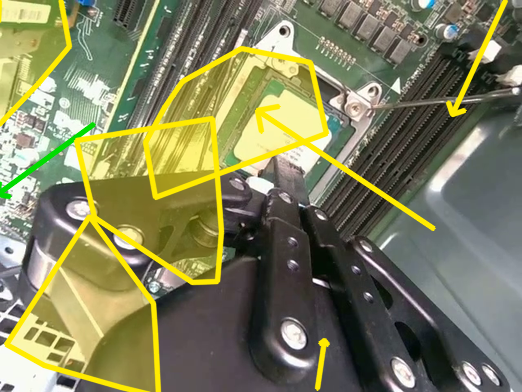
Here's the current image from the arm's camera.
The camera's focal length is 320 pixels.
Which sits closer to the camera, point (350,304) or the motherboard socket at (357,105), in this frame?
point (350,304)

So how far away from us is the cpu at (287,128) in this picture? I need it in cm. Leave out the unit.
17.4

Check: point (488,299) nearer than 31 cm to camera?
Yes

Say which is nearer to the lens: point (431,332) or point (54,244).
point (54,244)

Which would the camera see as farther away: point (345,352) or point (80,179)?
point (80,179)

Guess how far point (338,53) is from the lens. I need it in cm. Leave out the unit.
16.5

